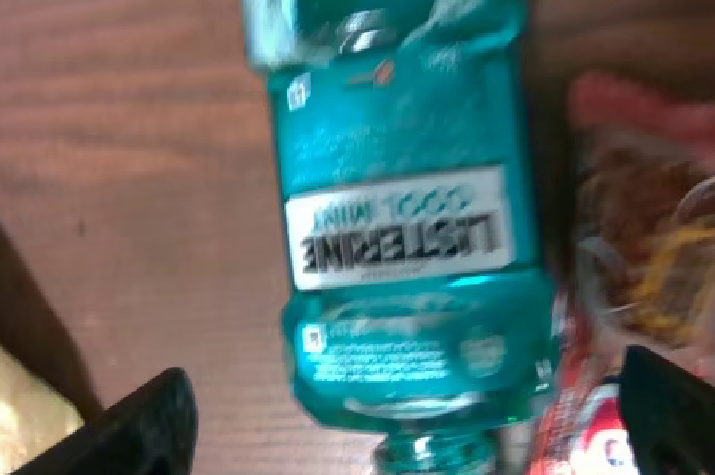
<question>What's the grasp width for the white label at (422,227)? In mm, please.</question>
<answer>23 millimeters</answer>
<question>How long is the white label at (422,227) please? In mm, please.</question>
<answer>56 millimeters</answer>
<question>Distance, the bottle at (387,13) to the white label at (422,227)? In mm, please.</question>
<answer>53 millimeters</answer>
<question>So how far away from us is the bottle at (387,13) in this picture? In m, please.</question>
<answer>0.126 meters</answer>
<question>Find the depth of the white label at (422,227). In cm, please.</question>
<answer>12.2 centimeters</answer>
